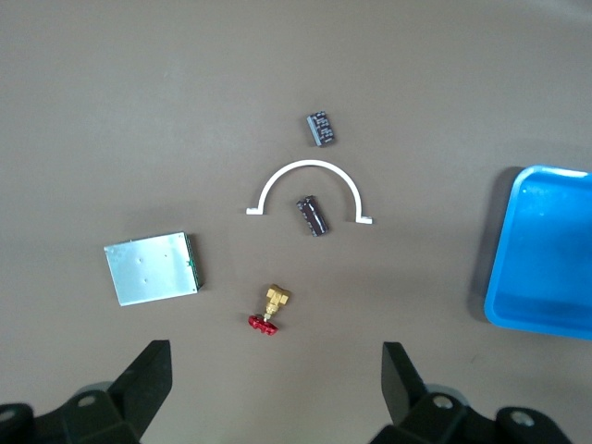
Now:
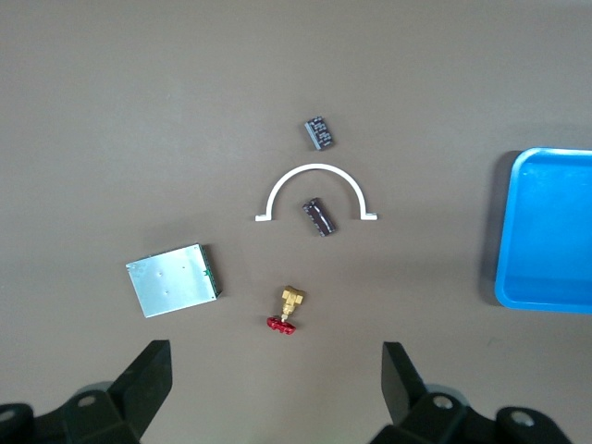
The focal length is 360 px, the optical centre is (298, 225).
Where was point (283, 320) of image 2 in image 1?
[265, 320]
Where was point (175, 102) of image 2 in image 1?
[172, 81]
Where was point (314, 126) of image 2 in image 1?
[317, 120]
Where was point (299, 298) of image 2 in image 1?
[284, 298]
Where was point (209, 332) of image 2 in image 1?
[186, 326]
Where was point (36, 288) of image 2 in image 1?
[3, 264]
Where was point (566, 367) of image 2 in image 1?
[547, 390]
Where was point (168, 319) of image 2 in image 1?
[144, 309]
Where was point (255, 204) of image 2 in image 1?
[247, 197]
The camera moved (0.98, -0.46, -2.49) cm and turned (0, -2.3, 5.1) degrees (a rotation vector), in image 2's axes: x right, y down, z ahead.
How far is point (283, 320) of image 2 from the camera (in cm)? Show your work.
Match in image 1: (265, 320)
Lens distortion: small
Corrected for the turn = (265, 320) rotated by (0, 2.3, -5.1) degrees = (288, 322)
Disparity in x = 288 - 283 = 5 px, too small to triangulate
Estimated depth: about 61.5 cm
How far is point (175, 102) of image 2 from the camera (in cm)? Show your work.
Match in image 1: (172, 81)
Lens distortion: small
Corrected for the turn = (172, 81) rotated by (0, 2.3, -5.1) degrees = (176, 94)
Disparity in y = 94 - 102 = -8 px, too small to triangulate
Estimated depth: about 58.8 cm
